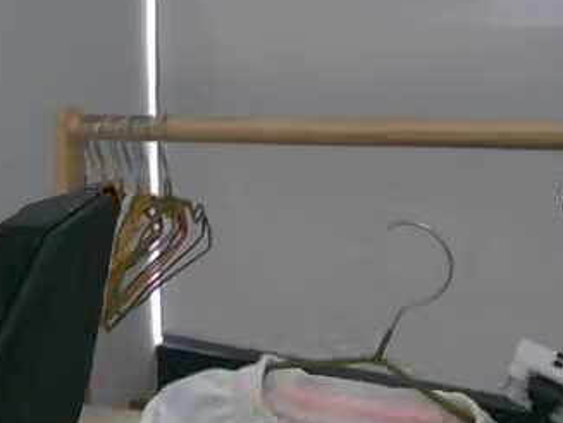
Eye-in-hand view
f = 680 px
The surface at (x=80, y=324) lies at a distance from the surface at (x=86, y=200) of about 1.7 cm.
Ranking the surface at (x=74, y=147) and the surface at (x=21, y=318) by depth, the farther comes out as the surface at (x=74, y=147).
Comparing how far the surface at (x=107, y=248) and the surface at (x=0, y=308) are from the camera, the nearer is the surface at (x=0, y=308).
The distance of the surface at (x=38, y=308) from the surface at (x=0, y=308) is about 0.6 cm.
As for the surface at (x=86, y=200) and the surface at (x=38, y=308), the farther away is the surface at (x=86, y=200).
